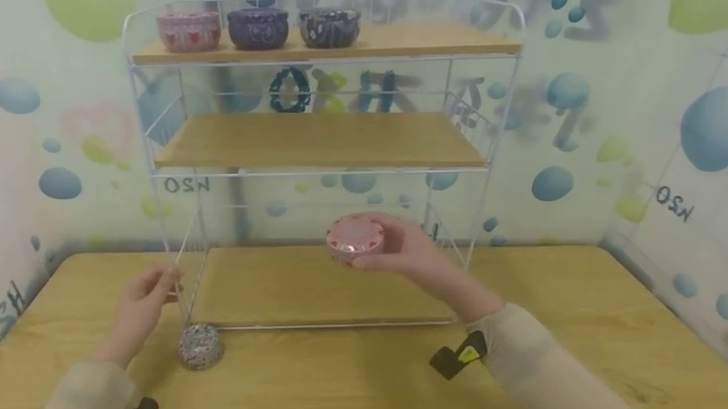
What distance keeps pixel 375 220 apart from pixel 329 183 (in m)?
0.301

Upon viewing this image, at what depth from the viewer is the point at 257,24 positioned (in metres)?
0.389

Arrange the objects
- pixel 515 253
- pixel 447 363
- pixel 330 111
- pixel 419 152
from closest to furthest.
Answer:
pixel 447 363
pixel 419 152
pixel 330 111
pixel 515 253

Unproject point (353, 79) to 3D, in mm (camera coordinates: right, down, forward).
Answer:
(-16, -212, 655)

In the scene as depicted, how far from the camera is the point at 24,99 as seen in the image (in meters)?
0.574

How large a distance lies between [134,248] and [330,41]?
23.09 inches

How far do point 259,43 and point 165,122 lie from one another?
27.8 centimetres

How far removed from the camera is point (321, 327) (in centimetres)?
63.9

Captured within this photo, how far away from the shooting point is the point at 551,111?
72.3 cm

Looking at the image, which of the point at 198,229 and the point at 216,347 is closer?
the point at 216,347

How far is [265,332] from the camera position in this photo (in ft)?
2.063

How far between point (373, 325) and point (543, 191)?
15.62 inches

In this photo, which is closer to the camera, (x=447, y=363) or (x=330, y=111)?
(x=447, y=363)

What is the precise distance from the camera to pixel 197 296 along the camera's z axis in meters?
0.660

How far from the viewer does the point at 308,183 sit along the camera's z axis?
77.1 centimetres

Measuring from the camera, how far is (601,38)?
26.46 inches

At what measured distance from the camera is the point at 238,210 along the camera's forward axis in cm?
75.5

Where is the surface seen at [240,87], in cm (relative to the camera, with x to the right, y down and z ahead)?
(-18.5, -19.6, 62.3)

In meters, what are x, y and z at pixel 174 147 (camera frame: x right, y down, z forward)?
(-0.232, -0.078, 0.502)

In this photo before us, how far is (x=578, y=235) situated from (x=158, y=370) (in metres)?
0.739

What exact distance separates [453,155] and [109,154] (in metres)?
0.535

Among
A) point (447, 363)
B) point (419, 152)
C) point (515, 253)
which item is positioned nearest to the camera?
point (447, 363)

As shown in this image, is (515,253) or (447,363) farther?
(515,253)
